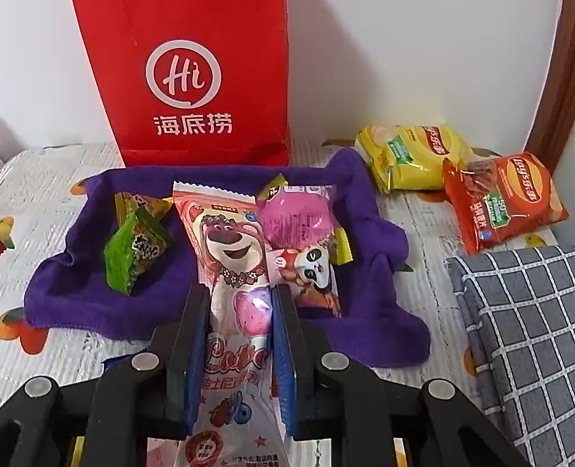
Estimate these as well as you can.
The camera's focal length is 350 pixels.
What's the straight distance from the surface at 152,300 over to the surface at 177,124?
20.5 cm

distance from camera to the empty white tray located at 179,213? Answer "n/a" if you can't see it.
n/a

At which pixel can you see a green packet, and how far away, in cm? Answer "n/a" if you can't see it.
133,251, 30.8 cm

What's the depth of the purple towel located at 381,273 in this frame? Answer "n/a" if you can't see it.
31.8 cm

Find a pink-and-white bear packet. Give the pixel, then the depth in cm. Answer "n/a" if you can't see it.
233,302, 10.8 cm

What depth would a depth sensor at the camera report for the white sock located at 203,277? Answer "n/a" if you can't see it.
n/a

